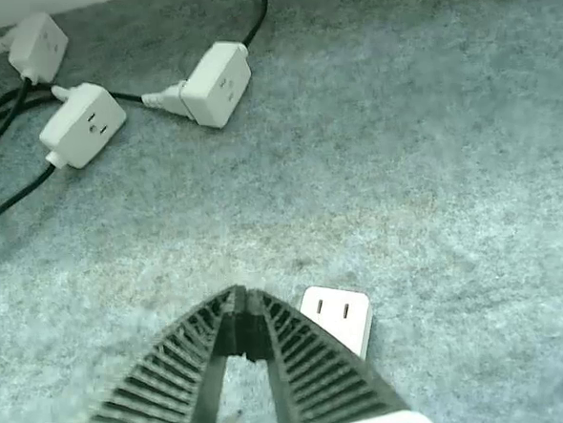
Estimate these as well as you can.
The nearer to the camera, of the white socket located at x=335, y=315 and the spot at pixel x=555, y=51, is the white socket located at x=335, y=315.
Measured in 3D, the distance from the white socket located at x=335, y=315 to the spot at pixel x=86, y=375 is 141 millimetres.
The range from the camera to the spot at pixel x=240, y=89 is 307 millimetres.
